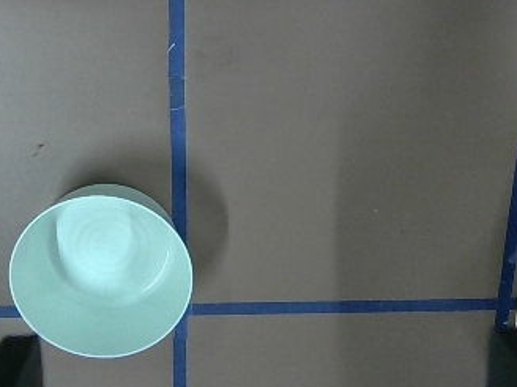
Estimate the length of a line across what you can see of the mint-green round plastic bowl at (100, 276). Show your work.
Actual span: about 11.3 cm
Edges: (57, 204), (144, 348)
Apparent span = sqrt((144 - 57)^2 + (348 - 204)^2) = 168 px
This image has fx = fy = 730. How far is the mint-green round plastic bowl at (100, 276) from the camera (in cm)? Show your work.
Distance from the camera = focal length * actual span / apparent span = 730 * 11.3 / 168 = 49.1 cm
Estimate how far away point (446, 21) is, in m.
0.47
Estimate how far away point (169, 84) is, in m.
0.48
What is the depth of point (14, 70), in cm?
48.0
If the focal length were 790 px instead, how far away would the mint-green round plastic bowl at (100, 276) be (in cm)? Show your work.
Distance from the camera = focal length * actual span / apparent span = 790 * 11.3 / 168 = 53.1 cm
